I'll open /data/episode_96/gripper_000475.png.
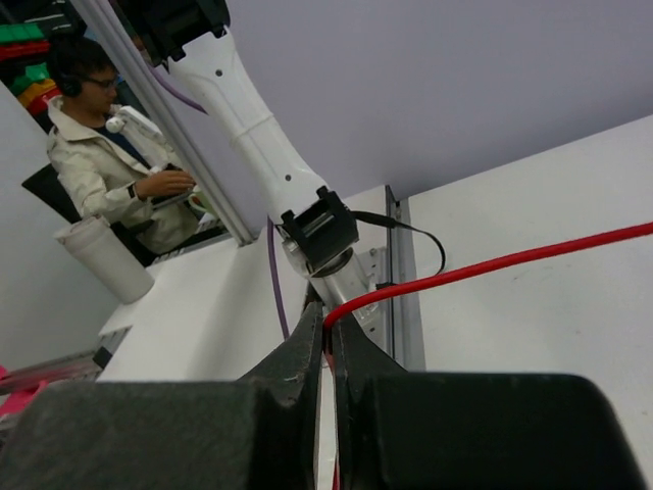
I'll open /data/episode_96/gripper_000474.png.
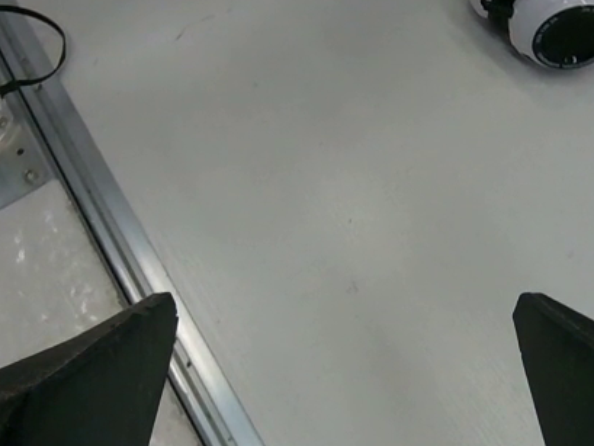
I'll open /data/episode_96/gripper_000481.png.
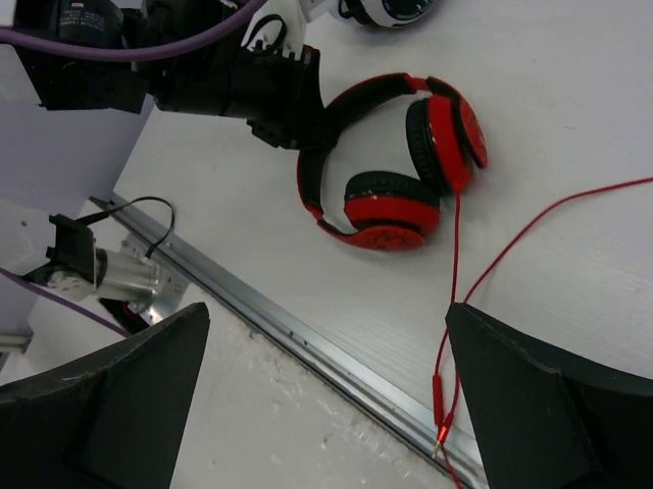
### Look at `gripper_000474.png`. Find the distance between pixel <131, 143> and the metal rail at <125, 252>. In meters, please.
About 0.100 m

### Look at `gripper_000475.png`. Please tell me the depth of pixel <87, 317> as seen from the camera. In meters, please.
About 2.094 m

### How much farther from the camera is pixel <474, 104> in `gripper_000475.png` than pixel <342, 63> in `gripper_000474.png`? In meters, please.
0.130 m

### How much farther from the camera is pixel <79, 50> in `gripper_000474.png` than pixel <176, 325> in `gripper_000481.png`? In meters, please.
0.436 m

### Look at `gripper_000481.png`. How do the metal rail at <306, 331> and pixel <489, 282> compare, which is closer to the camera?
Pixel <489, 282>

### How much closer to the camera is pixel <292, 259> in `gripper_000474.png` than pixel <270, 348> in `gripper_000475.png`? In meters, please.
0.084 m

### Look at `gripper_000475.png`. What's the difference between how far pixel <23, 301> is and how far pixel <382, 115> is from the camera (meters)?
About 1.143 m

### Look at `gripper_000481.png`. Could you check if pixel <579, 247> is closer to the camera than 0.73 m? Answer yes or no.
Yes

